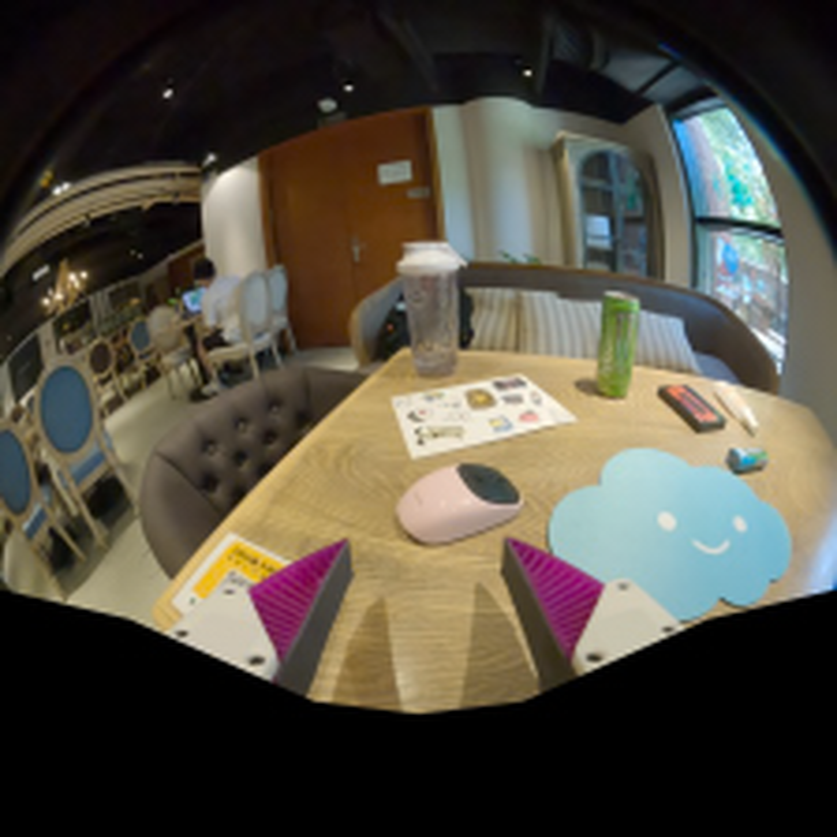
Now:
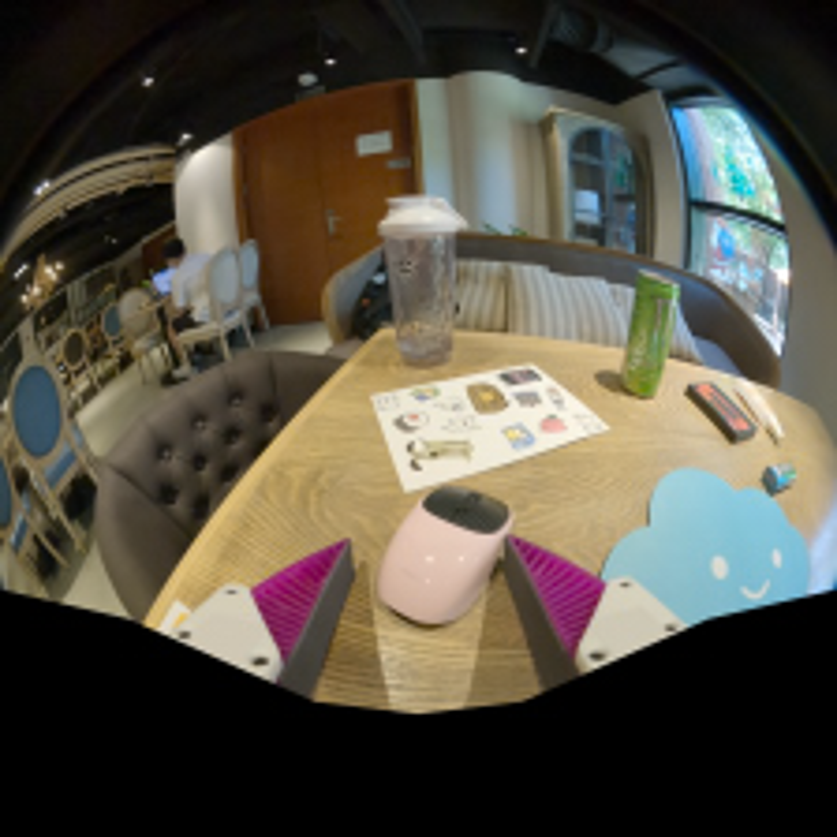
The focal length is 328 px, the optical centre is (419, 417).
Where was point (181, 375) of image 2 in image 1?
[211, 391]
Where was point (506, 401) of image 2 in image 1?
[495, 401]
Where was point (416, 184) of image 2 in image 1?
[436, 214]
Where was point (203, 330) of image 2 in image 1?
[233, 350]
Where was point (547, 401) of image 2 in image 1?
[528, 401]
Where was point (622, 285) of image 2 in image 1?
hidden
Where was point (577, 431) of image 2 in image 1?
[548, 421]
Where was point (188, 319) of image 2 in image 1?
[219, 338]
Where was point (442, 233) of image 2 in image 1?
[446, 271]
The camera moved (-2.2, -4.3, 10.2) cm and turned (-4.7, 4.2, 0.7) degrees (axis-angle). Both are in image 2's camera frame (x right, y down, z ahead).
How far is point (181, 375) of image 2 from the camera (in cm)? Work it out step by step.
Match in image 1: (211, 391)
Lens distortion: too large to triangulate
Depth ≈ 232.3 cm
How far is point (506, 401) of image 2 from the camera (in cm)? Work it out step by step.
Match in image 1: (495, 401)
Lens distortion: small
With the camera's turn undone = (495, 401) rotated by (4.7, -4.2, -0.7) degrees = (470, 373)
Disparity in x = 470 - 506 = -36 px
Pixels from centre = 470 - 419 = 51 px
Depth = (focal length × move right - pixels from centre × move ahead) / disparity = (328 × (-2.2) - 51 × 10.2) / (-36) = (-721.6 - 520.2) / (-36) = -1241.8 / (-36) = 34.5 cm
